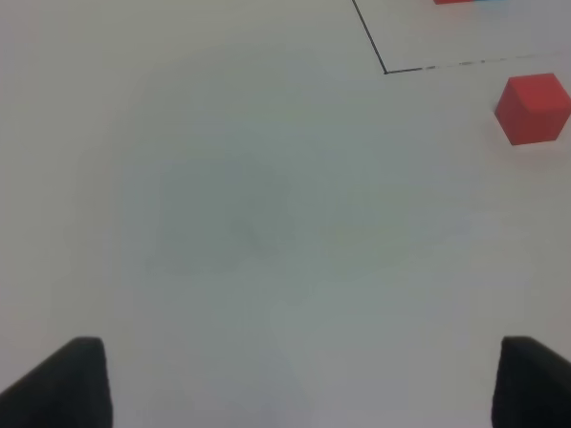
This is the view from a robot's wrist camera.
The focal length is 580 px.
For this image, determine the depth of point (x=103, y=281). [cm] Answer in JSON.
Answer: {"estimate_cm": 40.4}
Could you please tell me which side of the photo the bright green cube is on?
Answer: The cube is red, on the right.
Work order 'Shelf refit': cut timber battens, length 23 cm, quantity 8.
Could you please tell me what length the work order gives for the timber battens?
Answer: 23 cm
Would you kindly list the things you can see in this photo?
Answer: There is a red cube, a partly visible red and blue item at the top edge, thin black lines on a pale surface, and two black gripper fingers.
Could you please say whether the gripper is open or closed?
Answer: The gripper is open, with its two fingers spread well apart.
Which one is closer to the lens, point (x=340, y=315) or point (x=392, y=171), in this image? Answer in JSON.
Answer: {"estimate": "point (x=340, y=315)"}
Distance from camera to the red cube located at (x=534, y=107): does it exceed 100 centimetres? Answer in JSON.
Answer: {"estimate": false}
